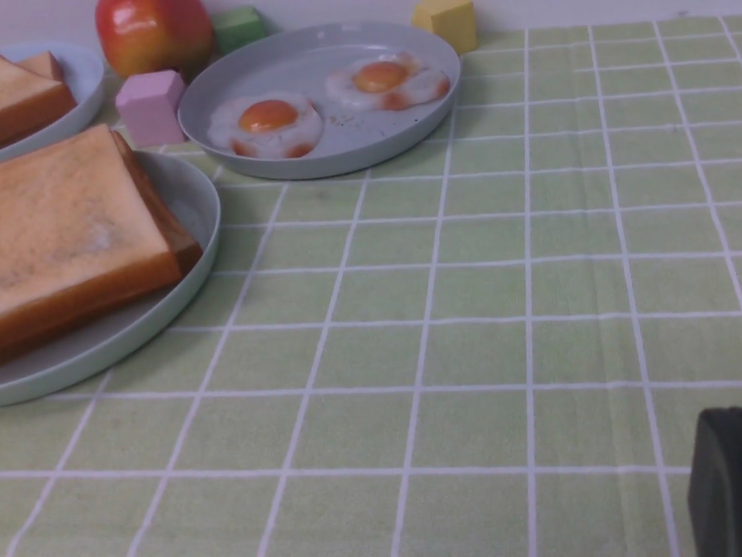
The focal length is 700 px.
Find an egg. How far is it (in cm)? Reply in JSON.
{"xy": [393, 82], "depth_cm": 49.6}
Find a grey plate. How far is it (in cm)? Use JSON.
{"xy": [289, 60], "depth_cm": 54.2}
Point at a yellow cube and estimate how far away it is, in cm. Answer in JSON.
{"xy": [457, 33], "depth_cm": 52.8}
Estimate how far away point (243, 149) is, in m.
0.451
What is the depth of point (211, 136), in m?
0.466
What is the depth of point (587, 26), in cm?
55.2
